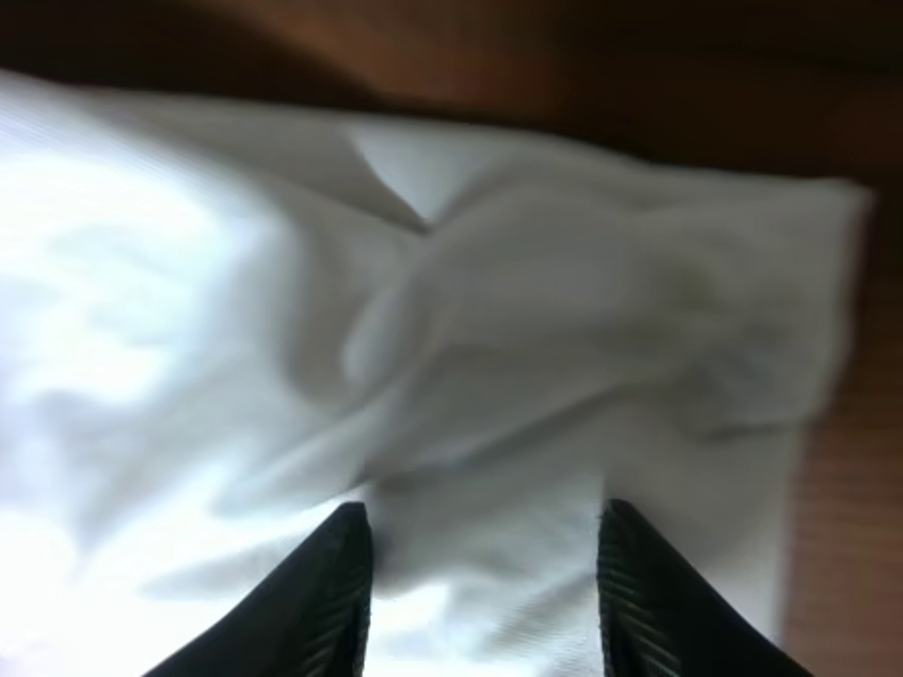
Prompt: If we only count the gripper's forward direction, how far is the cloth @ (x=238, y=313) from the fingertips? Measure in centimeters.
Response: 2.9 centimeters

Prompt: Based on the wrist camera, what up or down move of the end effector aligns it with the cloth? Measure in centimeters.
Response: up 2.6 centimeters

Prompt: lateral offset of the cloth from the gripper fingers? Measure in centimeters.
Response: left 4.3 centimeters

